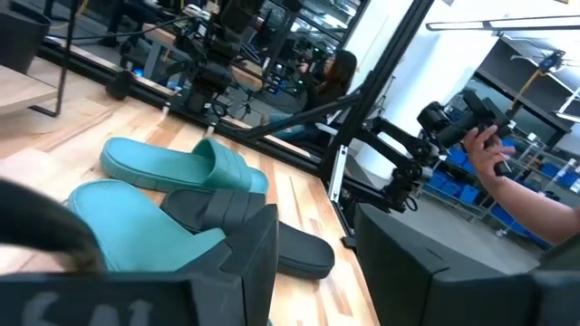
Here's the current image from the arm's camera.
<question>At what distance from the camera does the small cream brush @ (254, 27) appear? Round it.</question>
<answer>I can't see the small cream brush here.</answer>
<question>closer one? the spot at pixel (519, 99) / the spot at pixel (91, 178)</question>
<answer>Pretty sure it's the spot at pixel (91, 178).</answer>
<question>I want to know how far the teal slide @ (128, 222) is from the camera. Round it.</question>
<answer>About 0.30 meters from the camera.</answer>
